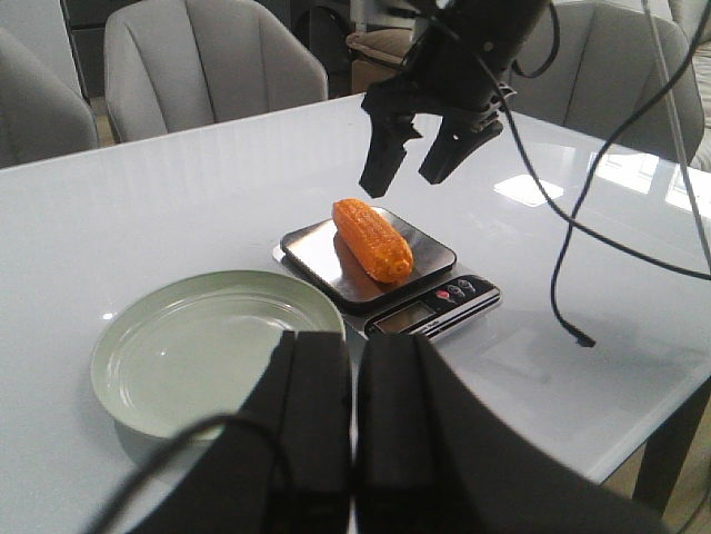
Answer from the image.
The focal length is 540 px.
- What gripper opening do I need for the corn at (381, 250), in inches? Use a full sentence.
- The estimated width of the corn at (381, 250) is 1.8 in.
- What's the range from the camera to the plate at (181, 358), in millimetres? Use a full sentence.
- The distance from the camera to the plate at (181, 358) is 452 mm.
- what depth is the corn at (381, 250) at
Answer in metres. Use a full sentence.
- The estimated depth of the corn at (381, 250) from the camera is 0.478 m.
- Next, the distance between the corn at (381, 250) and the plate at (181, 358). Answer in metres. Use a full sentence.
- The actual distance between the corn at (381, 250) and the plate at (181, 358) is close to 0.191 m.
